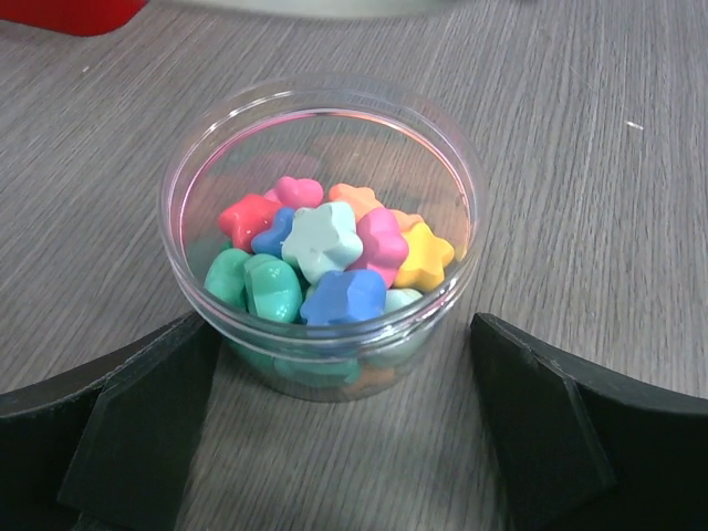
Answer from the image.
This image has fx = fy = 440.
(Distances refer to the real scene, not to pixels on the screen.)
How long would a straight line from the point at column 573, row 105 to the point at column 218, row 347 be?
Around 20.2 centimetres, point to point.
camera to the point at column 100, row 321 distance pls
The point at column 100, row 321 sits about 15.4 centimetres away.
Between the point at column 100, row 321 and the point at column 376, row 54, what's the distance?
About 18.8 centimetres.
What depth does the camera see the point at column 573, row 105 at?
21.6 centimetres.
